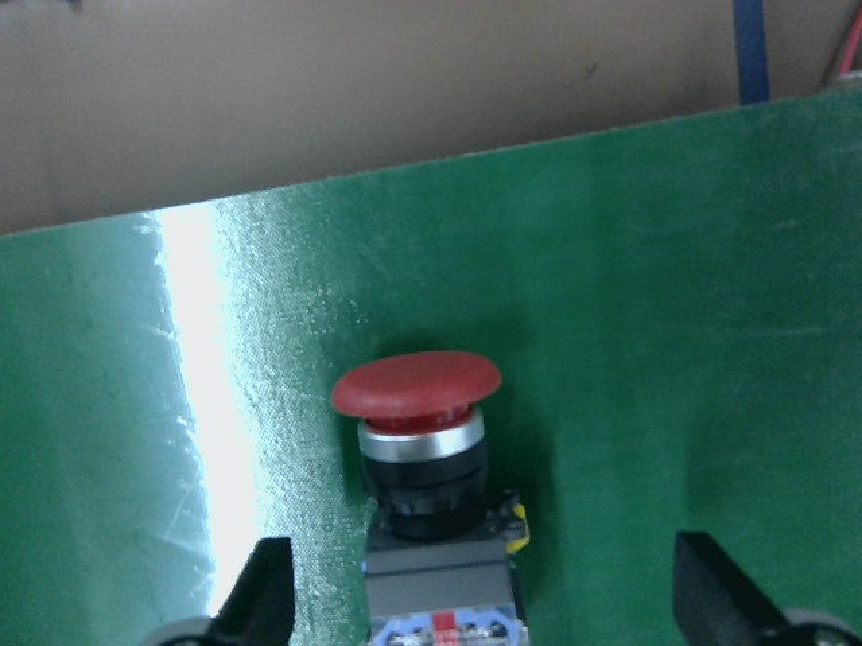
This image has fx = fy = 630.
The maximum extent of the red button near (426, 390) is roughly four centimetres.
